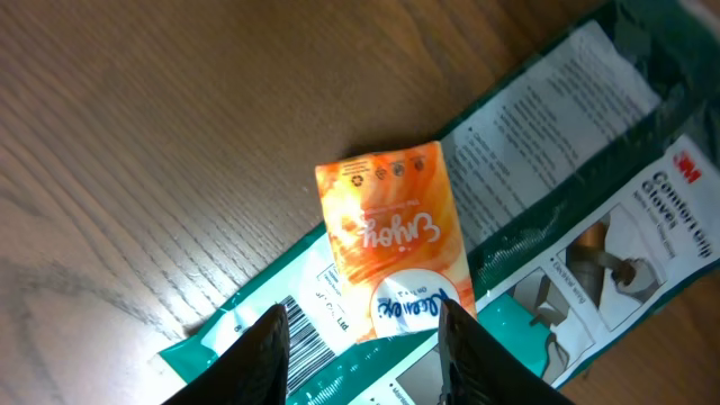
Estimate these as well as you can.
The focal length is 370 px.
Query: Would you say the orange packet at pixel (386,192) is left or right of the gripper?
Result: Going by the photo, right.
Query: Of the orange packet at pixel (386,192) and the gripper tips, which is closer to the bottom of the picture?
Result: The gripper tips are closer to the bottom edge than the orange packet at pixel (386,192).
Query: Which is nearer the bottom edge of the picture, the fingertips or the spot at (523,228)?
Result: The fingertips are nearer the bottom of the picture than the spot at (523,228).
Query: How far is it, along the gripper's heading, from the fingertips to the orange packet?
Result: That'd be 6.4 cm.
